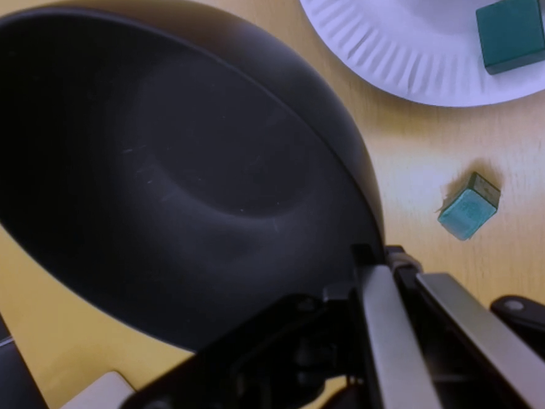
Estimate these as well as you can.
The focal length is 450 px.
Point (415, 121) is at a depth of 322 mm.
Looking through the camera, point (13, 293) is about 729 mm away.
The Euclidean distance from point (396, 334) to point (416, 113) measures 252 mm.
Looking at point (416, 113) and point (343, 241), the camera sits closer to point (343, 241).
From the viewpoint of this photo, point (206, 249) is 248 mm away.
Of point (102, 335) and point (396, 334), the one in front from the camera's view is point (396, 334).
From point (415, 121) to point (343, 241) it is 159 mm.
